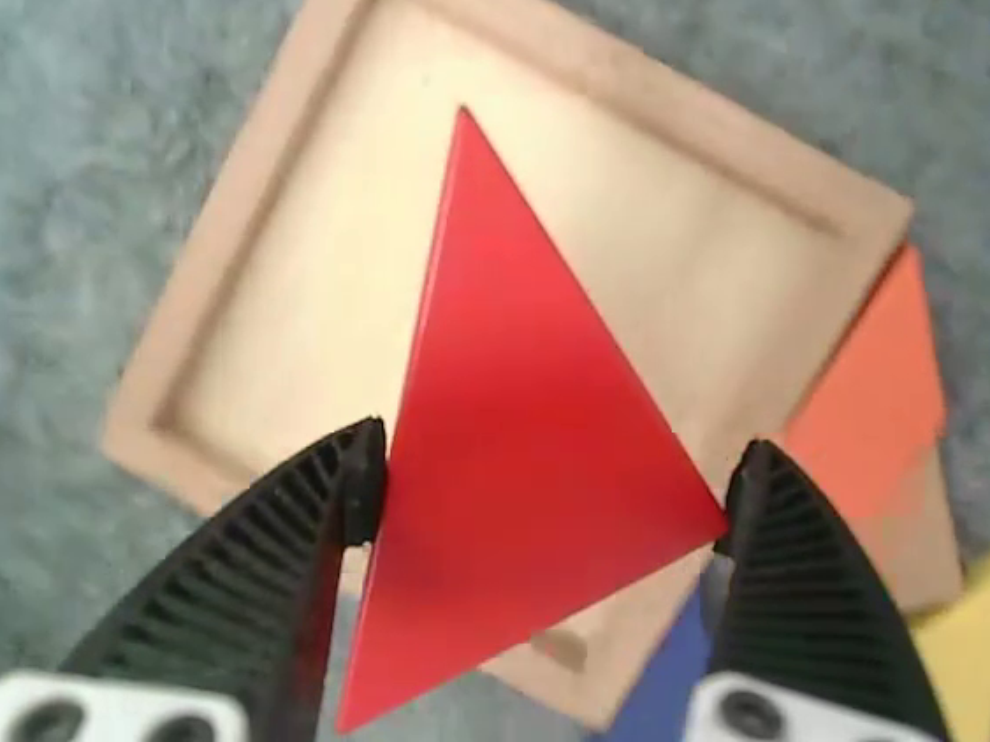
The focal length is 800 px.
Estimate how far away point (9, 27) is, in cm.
17.3
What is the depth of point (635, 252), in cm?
16.3
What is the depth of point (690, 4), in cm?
15.9
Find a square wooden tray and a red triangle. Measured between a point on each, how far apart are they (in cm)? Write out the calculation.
Square wooden tray: at (250, 189), depth ≈ 16.4 cm
Red triangle: at (500, 356), depth ≈ 10.9 cm
Difference in the image plane ≈ 5.6 cm
Depth difference = 16.4 - 10.9 = 5.5 cm
Distance = √(difference in the image plane² + depth difference²) = √(5.6² + 5.5²) = 7.8 cm
